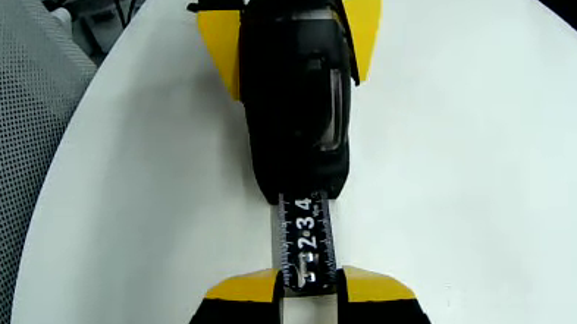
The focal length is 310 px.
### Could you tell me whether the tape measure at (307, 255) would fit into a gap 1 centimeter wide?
no

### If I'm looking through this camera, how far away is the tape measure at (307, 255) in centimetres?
12.3 centimeters

